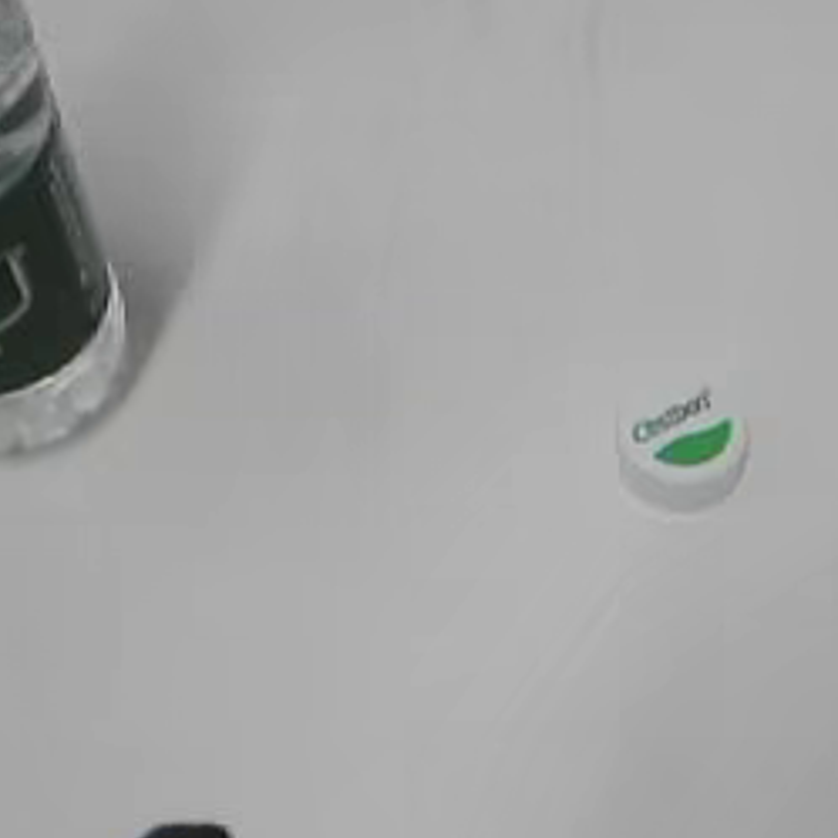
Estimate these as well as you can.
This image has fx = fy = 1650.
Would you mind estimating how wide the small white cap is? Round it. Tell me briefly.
Close to 3cm.
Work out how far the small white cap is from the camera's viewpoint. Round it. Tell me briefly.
The camera is 38cm from the small white cap.
